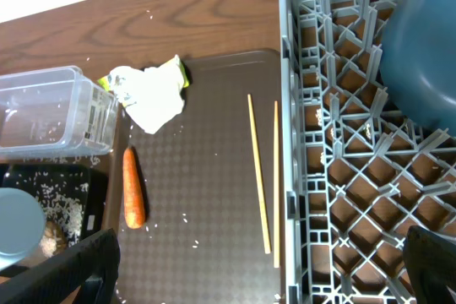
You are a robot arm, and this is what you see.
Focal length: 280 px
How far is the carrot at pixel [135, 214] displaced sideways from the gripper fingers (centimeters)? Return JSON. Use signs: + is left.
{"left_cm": 20.2}
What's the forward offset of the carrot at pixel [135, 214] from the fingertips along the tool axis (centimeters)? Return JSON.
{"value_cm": 26.9}
